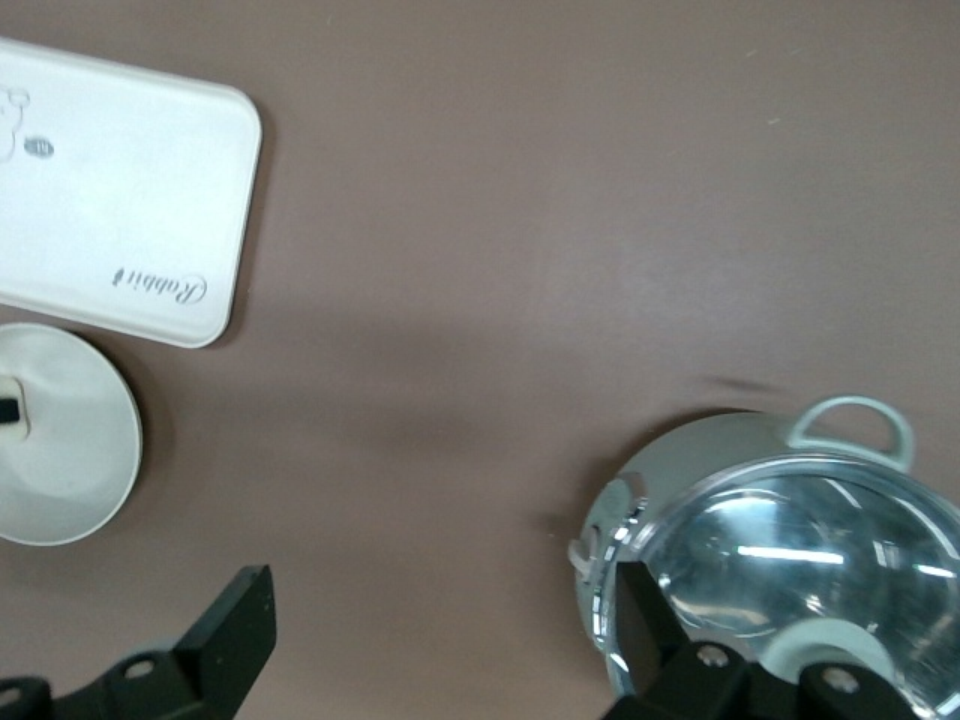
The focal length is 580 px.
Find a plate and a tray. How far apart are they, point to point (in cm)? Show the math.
Plate: pixel (68, 458), depth: about 52.8 cm
Tray: pixel (120, 197), depth: about 50.2 cm
Gap across the image: about 24.1 cm
Depth gap = 52.8 - 50.2 = 2.6 cm
Straight-line distance = sqrt(gap across the image^2 + depth gap^2) = sqrt(24.1^2 + 2.6^2) = 24.2 cm
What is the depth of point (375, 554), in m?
0.513
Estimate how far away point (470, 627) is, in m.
0.511
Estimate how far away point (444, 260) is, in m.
0.483
